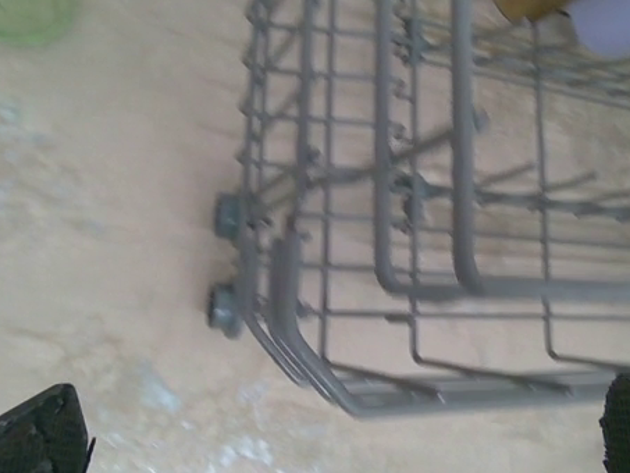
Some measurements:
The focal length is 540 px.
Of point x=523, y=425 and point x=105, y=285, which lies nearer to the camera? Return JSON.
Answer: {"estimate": "point x=105, y=285"}
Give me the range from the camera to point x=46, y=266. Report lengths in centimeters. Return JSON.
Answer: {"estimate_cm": 30.0}
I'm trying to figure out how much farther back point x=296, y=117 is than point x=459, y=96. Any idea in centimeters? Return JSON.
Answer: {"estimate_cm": 23.4}
